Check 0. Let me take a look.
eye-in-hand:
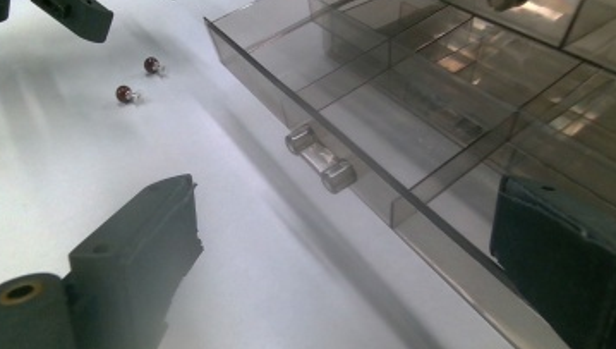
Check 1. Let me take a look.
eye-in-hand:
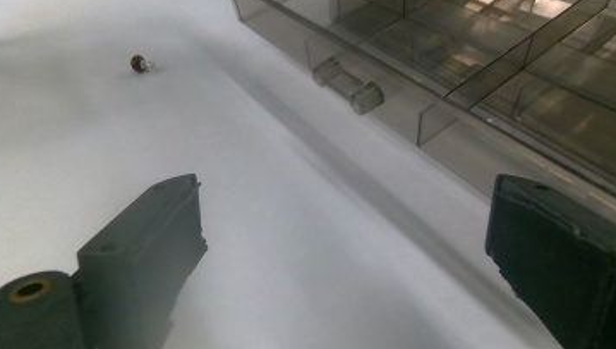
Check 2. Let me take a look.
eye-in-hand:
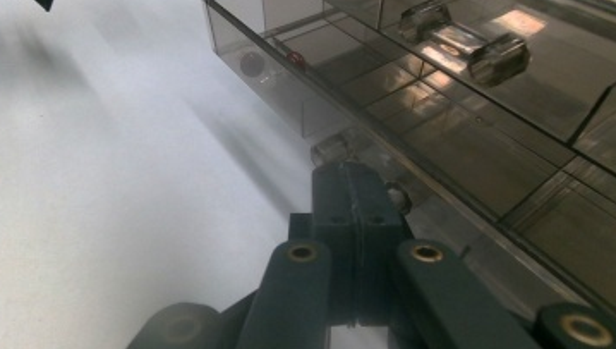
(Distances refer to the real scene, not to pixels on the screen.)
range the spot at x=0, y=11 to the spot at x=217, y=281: 316 mm
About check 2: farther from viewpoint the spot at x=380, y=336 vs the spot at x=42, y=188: the spot at x=42, y=188
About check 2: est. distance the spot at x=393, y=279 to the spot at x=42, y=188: 180 mm
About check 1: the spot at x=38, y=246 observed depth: 171 mm
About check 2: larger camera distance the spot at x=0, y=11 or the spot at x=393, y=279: the spot at x=0, y=11
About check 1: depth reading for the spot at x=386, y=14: 227 mm
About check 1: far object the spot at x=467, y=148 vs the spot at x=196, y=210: the spot at x=467, y=148
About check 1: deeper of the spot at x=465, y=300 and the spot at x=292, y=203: the spot at x=292, y=203
